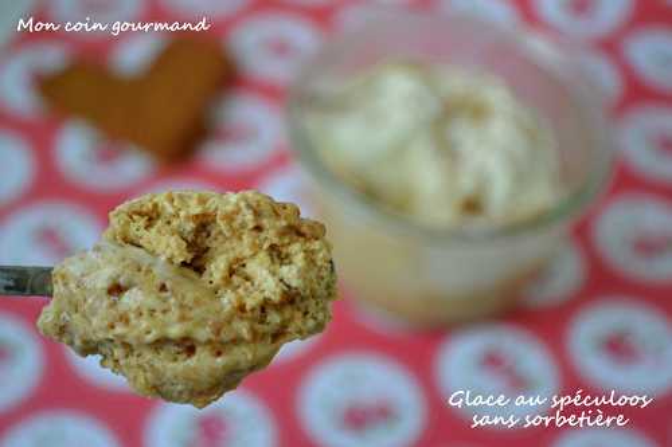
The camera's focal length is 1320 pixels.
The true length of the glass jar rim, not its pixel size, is 84 millimeters.
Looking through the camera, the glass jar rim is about 330 millimeters away.
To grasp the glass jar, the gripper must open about 83 millimeters.
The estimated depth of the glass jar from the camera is 336 millimeters.
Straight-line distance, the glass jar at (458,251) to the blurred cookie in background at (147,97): 108 millimeters.
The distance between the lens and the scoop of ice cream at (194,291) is 212 millimeters.
